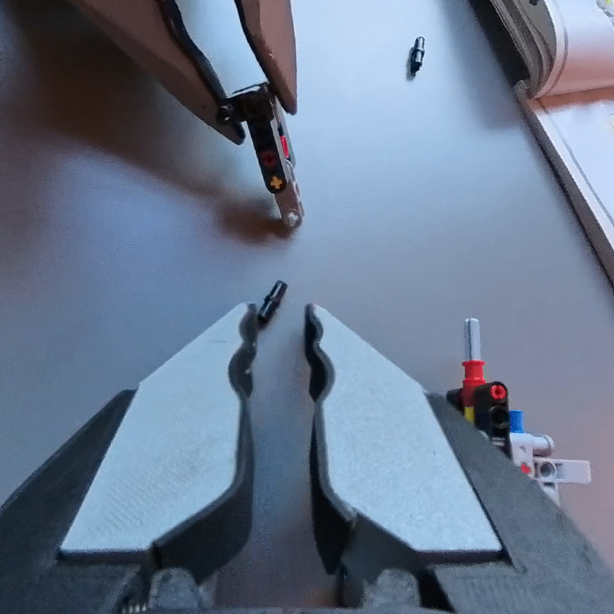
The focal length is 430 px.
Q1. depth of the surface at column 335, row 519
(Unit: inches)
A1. 2.7 in

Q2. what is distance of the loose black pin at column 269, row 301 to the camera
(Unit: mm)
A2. 153 mm

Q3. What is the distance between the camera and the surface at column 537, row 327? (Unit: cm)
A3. 18.9 cm

